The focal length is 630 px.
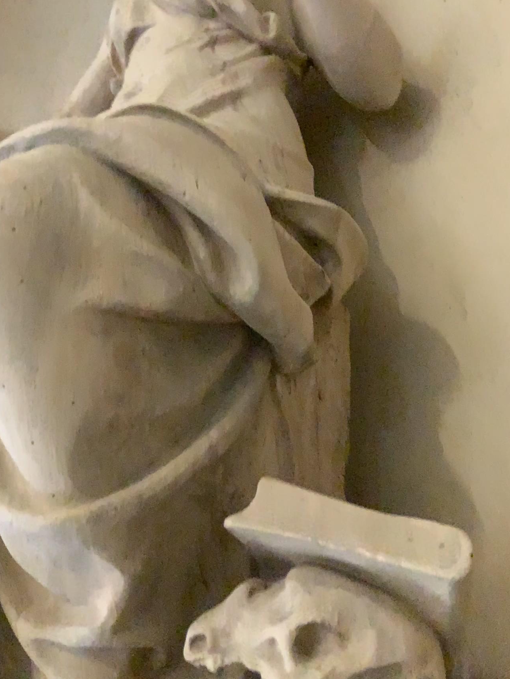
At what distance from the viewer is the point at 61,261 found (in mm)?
1010

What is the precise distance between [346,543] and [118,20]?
188 centimetres

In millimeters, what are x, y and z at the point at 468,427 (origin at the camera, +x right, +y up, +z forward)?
(547, -226, 1623)

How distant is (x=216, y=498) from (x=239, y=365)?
0.28 meters

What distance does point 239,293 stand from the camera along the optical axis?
114 cm

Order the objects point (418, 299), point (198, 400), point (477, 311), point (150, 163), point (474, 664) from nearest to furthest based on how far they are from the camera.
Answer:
point (150, 163) → point (198, 400) → point (474, 664) → point (477, 311) → point (418, 299)

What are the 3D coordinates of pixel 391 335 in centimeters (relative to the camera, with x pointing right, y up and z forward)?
(41, 1, 192)

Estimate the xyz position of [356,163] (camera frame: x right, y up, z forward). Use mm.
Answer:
(350, 612, 2205)

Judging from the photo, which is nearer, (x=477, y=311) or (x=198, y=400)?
(x=198, y=400)

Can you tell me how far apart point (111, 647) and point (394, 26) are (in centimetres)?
212

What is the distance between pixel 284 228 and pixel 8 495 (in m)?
0.78

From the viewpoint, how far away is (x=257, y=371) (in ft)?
4.31

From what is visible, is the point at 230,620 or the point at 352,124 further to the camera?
the point at 352,124

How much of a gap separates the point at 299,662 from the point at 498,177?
1.33 m

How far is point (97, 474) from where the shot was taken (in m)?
1.05

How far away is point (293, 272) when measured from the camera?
1386mm

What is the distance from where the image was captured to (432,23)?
205cm

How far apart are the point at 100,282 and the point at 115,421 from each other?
0.77ft

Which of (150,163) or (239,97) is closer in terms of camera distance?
(150,163)

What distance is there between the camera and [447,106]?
1923 millimetres

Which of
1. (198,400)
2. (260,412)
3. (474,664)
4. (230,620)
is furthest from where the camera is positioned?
(474,664)

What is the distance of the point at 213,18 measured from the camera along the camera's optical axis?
6.19 ft

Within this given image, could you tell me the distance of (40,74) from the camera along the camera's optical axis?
3.06 m
